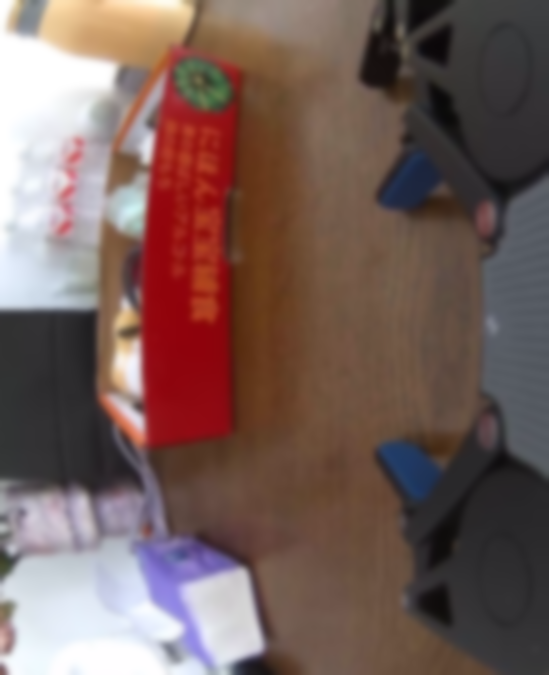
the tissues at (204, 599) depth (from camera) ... 9.2 inches
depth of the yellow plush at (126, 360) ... 13.9 inches
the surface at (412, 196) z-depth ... 4.8 inches
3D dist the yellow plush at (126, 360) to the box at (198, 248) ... 6.5 inches
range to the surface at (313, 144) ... 7.7 inches
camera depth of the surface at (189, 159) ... 9.6 inches
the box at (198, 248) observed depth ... 9.9 inches
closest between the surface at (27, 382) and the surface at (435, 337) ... the surface at (435, 337)
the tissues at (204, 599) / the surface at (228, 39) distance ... 21.2 inches
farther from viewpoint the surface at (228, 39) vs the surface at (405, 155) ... the surface at (228, 39)
